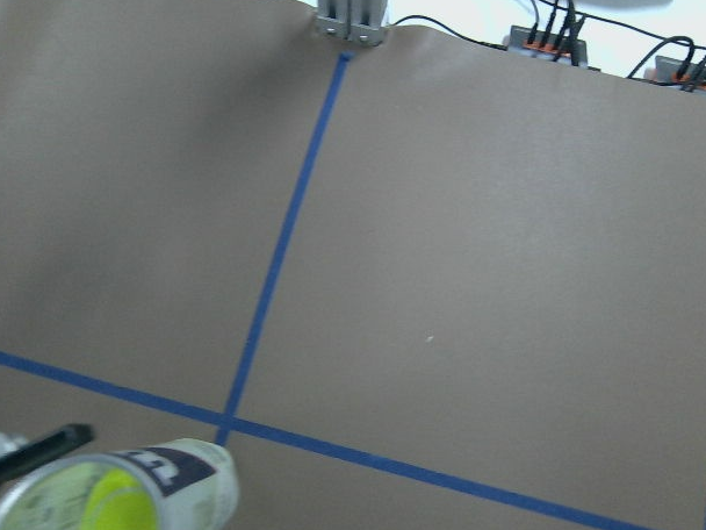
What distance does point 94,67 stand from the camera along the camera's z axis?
521 millimetres

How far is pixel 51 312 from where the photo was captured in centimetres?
45.9

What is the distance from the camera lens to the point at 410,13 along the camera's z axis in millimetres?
663

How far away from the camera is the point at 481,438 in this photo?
432 mm

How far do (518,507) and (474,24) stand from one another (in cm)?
54.2

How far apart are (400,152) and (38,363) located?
361 millimetres

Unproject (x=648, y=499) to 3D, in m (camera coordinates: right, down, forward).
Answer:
(0.234, 0.186, 0.421)

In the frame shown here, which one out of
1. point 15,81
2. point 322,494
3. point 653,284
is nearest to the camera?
point 322,494

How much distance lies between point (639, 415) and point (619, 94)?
30.0 cm

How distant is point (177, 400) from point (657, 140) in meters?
0.49

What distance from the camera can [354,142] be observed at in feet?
1.64

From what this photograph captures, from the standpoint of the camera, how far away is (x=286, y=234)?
478 mm

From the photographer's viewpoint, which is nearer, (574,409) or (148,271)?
(574,409)

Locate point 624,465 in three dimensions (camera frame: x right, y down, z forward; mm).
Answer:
(218, 161, 427)

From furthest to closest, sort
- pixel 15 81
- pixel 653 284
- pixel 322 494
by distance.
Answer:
pixel 15 81
pixel 653 284
pixel 322 494

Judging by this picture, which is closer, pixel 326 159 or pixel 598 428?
pixel 598 428

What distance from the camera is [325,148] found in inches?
19.66

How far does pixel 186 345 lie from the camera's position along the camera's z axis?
452mm

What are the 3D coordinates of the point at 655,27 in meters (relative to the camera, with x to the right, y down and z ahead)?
(0.372, -0.292, 0.650)

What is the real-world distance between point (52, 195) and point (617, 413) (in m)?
0.53

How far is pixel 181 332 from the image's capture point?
455 millimetres

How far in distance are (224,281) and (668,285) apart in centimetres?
38.8

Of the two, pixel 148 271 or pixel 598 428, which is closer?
pixel 598 428
